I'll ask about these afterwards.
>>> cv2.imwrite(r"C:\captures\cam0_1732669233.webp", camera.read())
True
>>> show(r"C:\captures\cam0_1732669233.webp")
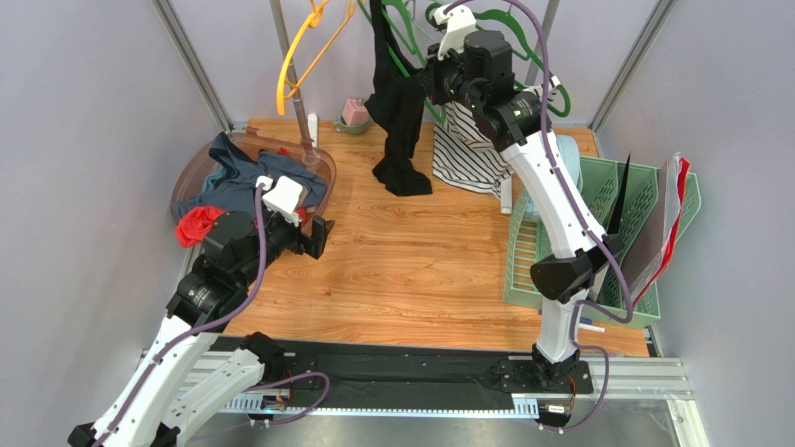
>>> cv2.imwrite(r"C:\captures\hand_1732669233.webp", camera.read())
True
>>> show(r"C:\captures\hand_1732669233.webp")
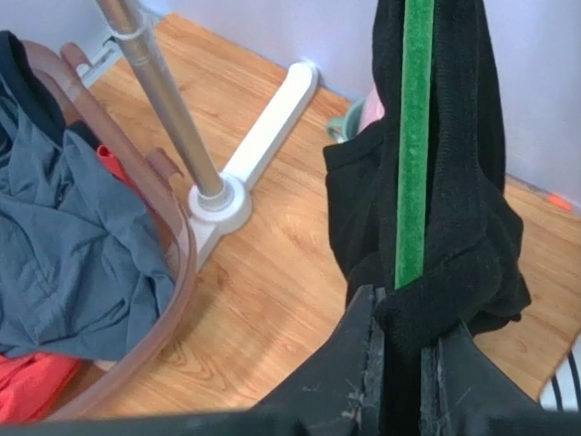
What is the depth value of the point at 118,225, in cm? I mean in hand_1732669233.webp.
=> ~60.1 centimetres
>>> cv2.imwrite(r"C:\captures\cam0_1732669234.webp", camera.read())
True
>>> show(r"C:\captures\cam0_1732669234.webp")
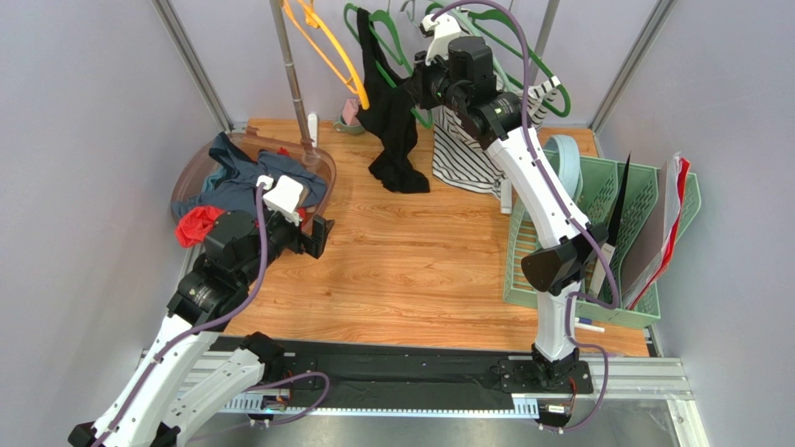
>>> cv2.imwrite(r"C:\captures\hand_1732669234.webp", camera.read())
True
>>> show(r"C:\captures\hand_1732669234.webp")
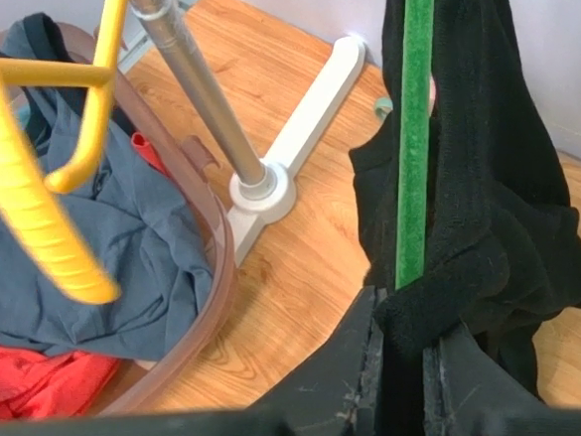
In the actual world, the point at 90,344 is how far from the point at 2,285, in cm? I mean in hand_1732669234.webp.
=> ~10.0 centimetres
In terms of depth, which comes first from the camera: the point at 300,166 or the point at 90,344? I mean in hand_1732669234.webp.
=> the point at 90,344
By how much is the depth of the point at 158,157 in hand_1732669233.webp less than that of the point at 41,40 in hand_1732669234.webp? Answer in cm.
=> 9.6 centimetres
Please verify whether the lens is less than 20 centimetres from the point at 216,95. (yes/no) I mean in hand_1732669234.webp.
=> no
